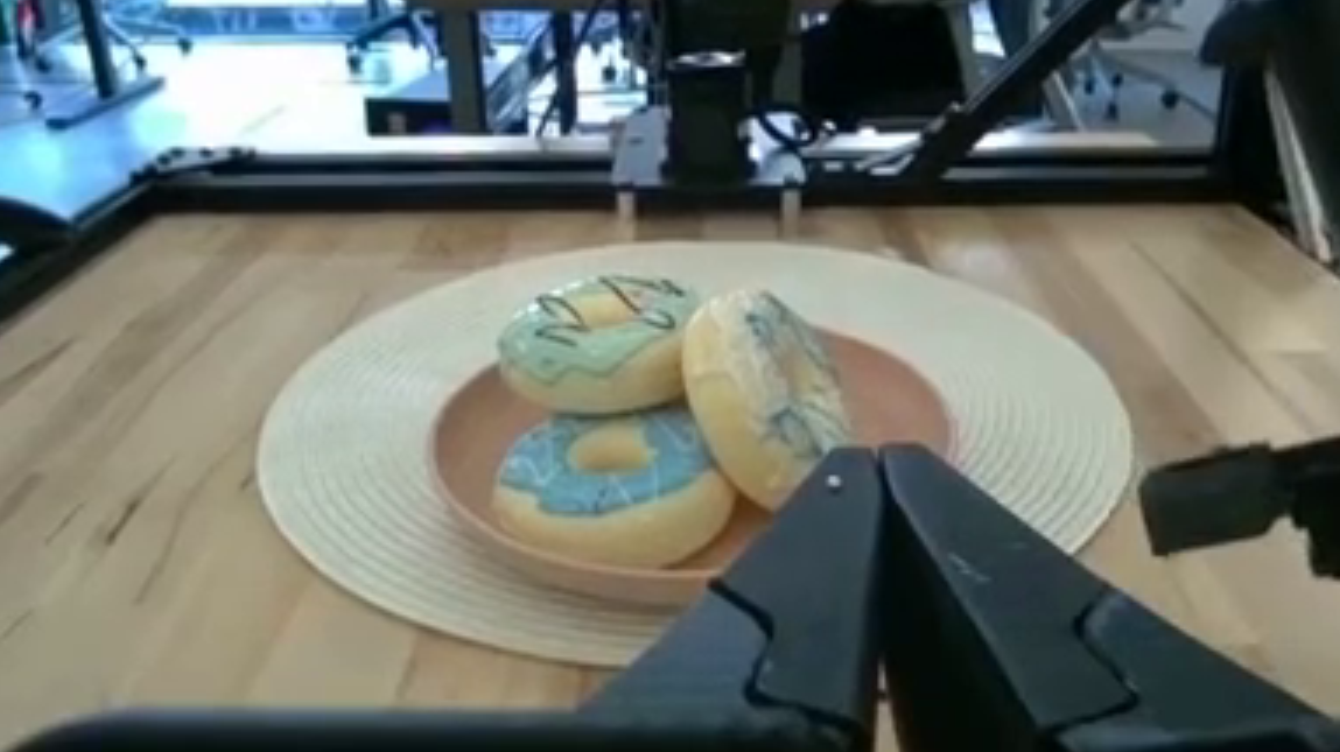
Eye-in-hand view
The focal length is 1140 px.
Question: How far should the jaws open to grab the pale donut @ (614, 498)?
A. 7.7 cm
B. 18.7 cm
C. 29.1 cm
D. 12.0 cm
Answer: A.

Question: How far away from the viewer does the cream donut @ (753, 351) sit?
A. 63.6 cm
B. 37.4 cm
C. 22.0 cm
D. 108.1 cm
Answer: B.

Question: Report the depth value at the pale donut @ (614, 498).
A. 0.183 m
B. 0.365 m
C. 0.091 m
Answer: B.

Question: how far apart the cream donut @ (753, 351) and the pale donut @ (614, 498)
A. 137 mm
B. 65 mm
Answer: B.

